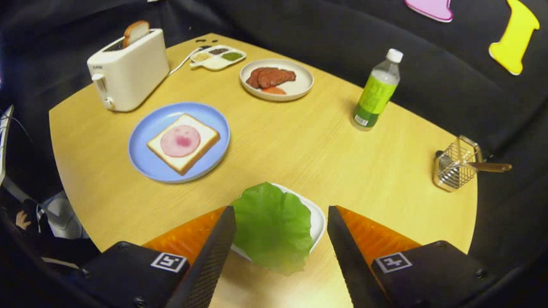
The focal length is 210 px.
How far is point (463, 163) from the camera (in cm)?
36.2
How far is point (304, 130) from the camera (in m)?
0.46
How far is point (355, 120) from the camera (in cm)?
47.8
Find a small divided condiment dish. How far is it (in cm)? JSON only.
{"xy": [218, 57], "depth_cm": 64.2}
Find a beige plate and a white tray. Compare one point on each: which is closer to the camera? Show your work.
Beige plate: pixel (295, 90), depth ≈ 55.6 cm
White tray: pixel (317, 220), depth ≈ 29.0 cm
Comparison: 29.0 < 55.6
Answer: white tray
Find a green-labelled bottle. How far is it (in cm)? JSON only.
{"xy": [378, 90], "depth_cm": 40.1}
